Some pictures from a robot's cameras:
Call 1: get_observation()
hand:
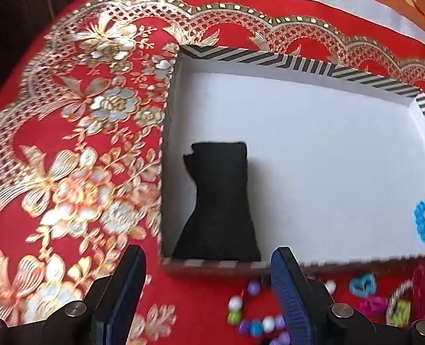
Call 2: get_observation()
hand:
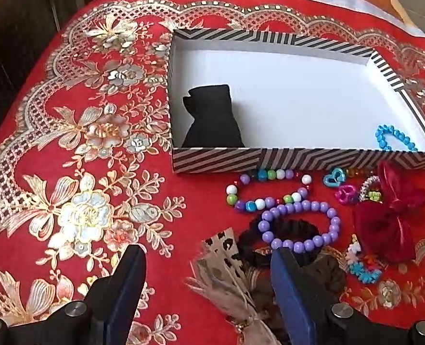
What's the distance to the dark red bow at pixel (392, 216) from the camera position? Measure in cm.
23.9 cm
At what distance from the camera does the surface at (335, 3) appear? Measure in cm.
47.5 cm
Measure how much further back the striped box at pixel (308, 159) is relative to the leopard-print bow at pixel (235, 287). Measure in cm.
7.5 cm
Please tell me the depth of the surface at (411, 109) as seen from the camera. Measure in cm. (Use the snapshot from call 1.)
34.5 cm
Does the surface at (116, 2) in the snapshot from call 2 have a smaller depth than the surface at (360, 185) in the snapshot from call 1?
no
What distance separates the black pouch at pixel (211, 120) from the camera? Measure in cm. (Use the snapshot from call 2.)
26.3 cm
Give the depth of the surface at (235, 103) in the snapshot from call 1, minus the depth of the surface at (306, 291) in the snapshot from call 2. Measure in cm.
21.4 cm
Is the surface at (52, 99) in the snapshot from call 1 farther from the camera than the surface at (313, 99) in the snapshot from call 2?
no
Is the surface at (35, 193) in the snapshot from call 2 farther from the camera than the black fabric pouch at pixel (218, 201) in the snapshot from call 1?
yes
